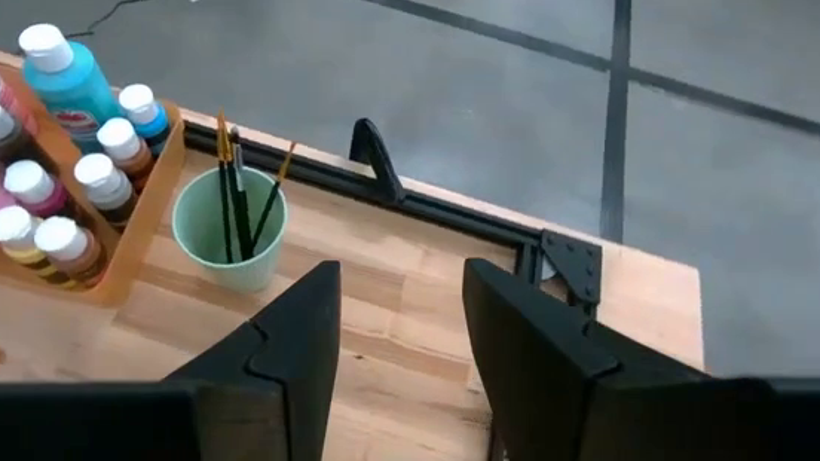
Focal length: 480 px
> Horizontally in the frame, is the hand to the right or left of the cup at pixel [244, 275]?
Right.
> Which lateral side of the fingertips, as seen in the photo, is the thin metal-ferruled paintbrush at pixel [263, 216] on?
Left.
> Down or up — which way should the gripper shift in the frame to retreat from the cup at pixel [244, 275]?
Up.
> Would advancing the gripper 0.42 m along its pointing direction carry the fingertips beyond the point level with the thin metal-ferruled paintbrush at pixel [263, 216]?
Yes.
